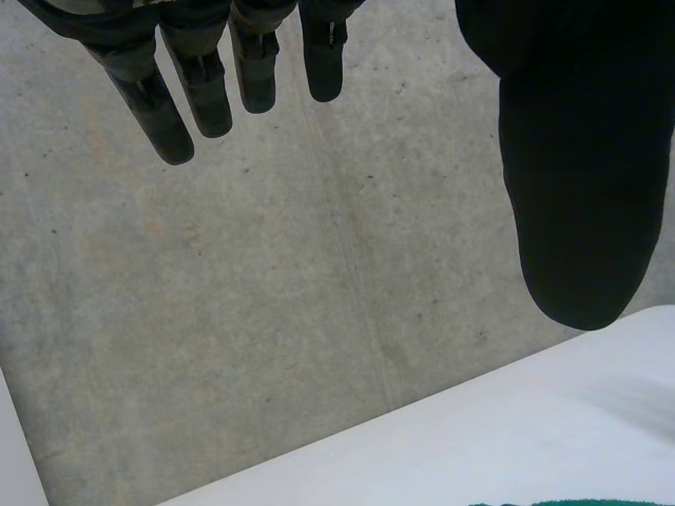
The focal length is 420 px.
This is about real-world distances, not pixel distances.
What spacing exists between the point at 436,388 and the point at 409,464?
0.21 m

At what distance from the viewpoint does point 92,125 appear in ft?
2.11

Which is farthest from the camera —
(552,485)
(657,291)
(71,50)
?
(657,291)

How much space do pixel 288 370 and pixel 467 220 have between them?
0.43 meters

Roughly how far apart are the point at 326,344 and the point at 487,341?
0.32 metres

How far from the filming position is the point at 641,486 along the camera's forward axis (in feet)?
1.41

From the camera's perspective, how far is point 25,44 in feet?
2.04

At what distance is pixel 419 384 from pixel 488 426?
171mm

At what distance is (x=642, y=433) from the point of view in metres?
0.51

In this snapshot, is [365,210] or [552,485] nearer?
[552,485]

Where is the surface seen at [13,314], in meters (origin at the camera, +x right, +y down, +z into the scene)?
(-0.491, 0.088, 0.619)

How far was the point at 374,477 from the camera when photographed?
588 millimetres

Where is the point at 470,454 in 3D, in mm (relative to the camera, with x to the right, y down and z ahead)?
(183, 274, 568)

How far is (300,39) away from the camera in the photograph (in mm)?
719

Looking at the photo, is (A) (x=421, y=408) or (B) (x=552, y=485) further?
(A) (x=421, y=408)

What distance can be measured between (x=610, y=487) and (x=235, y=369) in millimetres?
534

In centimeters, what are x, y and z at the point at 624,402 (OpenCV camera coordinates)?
(40.6, 20.7, 58.1)

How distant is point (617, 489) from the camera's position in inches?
17.18

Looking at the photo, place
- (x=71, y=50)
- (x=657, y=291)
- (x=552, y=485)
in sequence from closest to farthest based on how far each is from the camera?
(x=552, y=485) < (x=71, y=50) < (x=657, y=291)

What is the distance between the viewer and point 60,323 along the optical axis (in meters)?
0.63

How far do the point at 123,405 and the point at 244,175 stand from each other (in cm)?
41.9

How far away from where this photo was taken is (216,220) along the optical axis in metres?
0.69
